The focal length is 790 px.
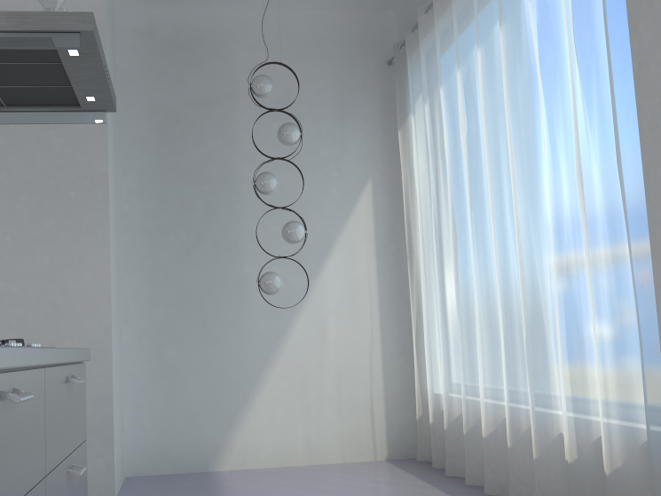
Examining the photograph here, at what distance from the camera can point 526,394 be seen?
4035mm

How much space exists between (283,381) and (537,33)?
3192 mm

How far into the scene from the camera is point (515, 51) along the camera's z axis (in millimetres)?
3972

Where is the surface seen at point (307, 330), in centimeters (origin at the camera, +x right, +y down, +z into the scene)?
(-17, 62, 591)

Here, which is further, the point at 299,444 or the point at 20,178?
the point at 299,444

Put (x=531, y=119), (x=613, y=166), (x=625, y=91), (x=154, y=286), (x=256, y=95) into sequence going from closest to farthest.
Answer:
(x=625, y=91), (x=613, y=166), (x=531, y=119), (x=256, y=95), (x=154, y=286)

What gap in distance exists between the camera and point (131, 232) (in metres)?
5.76

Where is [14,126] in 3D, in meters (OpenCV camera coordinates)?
(-1.99, -0.77, 4.86)

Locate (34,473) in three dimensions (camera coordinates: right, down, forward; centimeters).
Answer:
(-89, 68, 231)

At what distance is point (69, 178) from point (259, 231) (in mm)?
1560

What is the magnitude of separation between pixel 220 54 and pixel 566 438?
3.94 meters

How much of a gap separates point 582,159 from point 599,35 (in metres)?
0.50

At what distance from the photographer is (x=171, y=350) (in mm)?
5705

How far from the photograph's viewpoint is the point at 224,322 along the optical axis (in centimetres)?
580

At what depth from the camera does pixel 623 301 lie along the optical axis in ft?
10.3

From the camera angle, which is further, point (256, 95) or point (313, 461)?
point (313, 461)

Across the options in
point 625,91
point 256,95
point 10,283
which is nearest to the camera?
point 625,91

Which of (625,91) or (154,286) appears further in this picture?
(154,286)

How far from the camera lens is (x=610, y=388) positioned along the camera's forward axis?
3.18 meters

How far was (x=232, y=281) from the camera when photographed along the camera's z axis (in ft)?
19.2

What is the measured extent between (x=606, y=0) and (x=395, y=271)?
10.6 feet

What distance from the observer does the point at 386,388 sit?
5.96m

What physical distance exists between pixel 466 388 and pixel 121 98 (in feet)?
10.8
